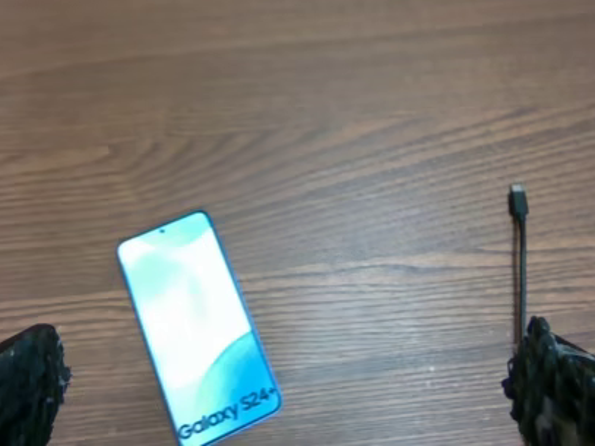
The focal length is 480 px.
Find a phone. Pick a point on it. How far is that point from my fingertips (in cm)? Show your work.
Where the fingertips would meet: at (291, 351), depth ≈ 9.5 cm
Phone: at (222, 395), depth ≈ 32.7 cm
Ahead = object depth - fingertip depth = 32.7 - 9.5 = 23.2 cm
Right of the fingertips ≈ -5.0 cm
Down from the fingertips ≈ 11.3 cm
Distance = √(ahead² + right² + down²) = √(23.2² + (-5.0)² + 11.3²) = 26.3 cm
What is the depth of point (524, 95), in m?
0.429
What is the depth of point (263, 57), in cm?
43.8
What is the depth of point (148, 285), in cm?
35.2
